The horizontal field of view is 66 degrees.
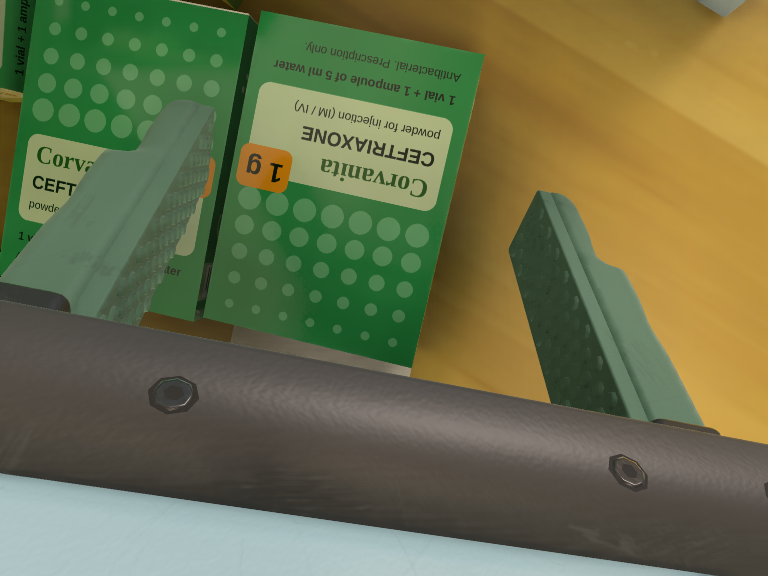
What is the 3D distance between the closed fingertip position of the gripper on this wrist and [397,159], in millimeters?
27

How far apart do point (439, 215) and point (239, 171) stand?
0.062m

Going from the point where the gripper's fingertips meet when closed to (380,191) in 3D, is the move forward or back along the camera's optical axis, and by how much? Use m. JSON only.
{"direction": "forward", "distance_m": 0.025}

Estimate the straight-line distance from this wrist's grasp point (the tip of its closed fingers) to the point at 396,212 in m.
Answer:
0.026

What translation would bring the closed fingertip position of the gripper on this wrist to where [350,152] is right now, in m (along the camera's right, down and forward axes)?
(-0.007, -0.014, 0.025)

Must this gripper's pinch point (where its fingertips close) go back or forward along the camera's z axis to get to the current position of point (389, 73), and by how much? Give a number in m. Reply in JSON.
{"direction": "forward", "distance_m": 0.022}

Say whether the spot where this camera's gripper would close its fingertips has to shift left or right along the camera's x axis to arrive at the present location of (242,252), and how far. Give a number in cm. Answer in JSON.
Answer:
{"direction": "left", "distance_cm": 4.1}

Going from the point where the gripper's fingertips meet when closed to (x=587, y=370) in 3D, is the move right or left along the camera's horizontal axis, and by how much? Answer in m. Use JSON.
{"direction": "right", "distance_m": 0.040}

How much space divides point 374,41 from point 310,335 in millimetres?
89

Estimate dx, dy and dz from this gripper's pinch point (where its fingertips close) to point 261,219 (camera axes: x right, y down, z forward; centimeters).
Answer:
(-3.5, 0.6, 3.0)

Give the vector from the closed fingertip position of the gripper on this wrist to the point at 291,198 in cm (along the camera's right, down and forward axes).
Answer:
(-2.5, -0.1, 2.8)

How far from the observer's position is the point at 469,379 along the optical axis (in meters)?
0.210

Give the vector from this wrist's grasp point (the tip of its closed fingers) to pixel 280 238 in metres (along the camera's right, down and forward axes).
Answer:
(-0.029, 0.011, 0.030)

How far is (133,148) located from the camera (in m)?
0.182

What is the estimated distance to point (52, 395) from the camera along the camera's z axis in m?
0.055

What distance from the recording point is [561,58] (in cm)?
19.7

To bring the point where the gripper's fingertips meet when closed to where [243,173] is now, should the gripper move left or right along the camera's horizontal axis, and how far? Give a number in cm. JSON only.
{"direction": "left", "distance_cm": 4.0}

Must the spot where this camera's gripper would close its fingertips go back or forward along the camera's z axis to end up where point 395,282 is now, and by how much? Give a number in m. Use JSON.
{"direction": "forward", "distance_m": 0.027}

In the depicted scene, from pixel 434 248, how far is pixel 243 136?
67mm

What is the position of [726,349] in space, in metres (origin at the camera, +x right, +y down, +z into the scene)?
(0.116, 0.021, 0.200)
